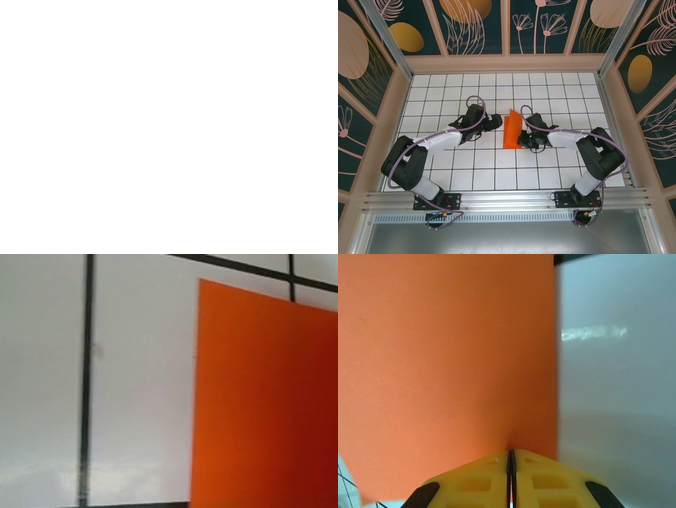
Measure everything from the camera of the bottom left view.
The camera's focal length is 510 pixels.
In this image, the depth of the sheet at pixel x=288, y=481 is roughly 21.9 cm.
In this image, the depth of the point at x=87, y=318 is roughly 18.1 cm.
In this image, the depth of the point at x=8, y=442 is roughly 16.2 cm.
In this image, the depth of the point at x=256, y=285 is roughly 22.4 cm.
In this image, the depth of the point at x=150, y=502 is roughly 18.5 cm.
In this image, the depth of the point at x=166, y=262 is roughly 20.1 cm.
